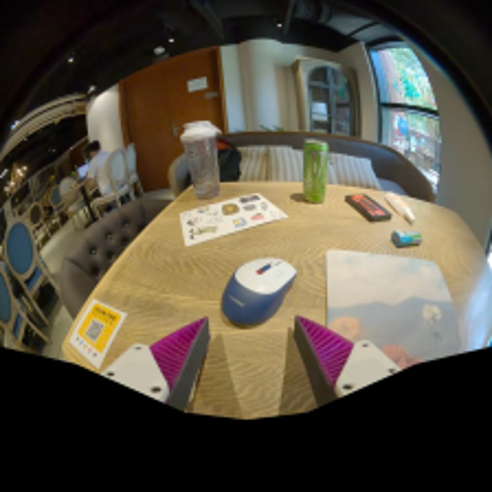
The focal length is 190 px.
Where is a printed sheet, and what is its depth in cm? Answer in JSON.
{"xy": [231, 216], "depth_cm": 41.9}
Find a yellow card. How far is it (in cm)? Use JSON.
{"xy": [97, 330], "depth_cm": 19.7}
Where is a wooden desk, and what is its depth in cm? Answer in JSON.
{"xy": [187, 275], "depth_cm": 28.3}
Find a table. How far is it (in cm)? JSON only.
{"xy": [165, 275], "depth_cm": 28.7}
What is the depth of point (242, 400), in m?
0.136
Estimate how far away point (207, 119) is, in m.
2.581
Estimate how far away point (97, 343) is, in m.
0.178
